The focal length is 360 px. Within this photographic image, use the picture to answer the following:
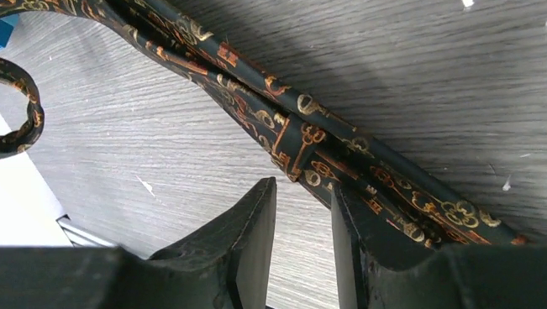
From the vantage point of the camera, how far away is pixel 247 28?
0.505 ft

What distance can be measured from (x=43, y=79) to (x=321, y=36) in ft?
1.004

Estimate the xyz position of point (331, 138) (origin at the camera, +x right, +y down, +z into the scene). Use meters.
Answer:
(0.023, -0.006, 0.141)

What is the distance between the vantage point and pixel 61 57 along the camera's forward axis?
0.957ft

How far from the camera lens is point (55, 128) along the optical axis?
0.391 m

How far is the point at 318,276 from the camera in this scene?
216 millimetres

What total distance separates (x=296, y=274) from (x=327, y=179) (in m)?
0.106

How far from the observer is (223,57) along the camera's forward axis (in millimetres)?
140

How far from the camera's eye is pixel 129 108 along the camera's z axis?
0.858 ft

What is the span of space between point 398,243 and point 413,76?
61 millimetres

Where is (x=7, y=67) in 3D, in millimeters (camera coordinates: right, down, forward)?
(-144, -47, 211)

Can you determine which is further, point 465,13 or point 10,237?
point 10,237

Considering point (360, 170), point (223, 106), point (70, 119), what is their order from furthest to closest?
point (70, 119)
point (223, 106)
point (360, 170)

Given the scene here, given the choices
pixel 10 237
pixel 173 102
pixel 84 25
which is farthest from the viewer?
pixel 10 237

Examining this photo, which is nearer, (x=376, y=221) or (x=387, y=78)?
(x=376, y=221)

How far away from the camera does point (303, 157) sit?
147 millimetres

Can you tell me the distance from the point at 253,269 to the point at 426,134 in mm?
75

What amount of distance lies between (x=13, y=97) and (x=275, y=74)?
1.314ft

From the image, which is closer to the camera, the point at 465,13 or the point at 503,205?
the point at 465,13

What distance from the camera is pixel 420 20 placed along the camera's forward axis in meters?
0.107

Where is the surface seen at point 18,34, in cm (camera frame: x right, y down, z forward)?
(-21.3, -10.1, 32.4)

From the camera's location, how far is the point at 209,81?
0.162 m
